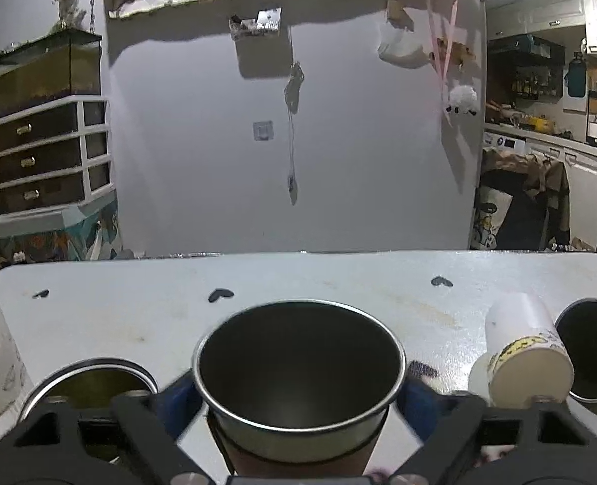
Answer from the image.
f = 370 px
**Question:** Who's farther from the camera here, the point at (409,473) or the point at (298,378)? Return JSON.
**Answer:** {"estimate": "point at (298,378)"}

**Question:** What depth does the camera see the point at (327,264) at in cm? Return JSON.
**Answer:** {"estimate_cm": 45.2}

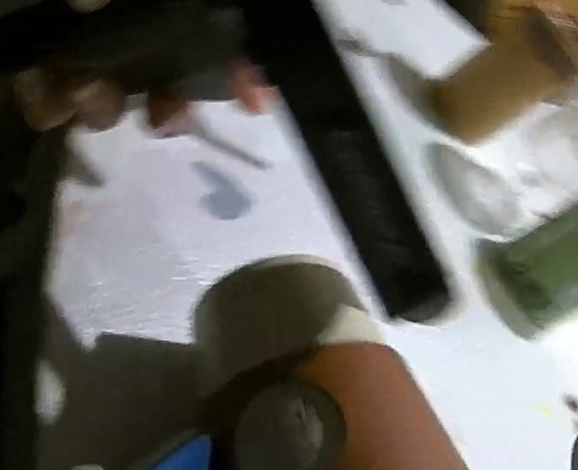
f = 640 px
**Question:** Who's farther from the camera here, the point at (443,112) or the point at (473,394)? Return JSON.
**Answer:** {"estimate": "point at (443,112)"}

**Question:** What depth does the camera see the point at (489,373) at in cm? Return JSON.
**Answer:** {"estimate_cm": 35.8}

